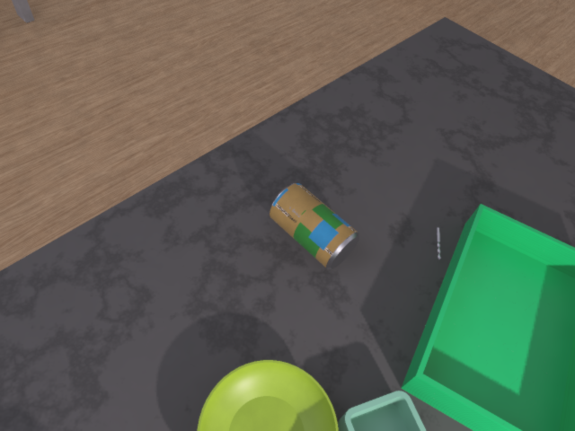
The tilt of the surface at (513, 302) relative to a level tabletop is 0°.
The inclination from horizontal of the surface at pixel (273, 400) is 2°.
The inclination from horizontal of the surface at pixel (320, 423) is 40°.
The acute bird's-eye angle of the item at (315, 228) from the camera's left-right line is 45°.
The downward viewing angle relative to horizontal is 53°.
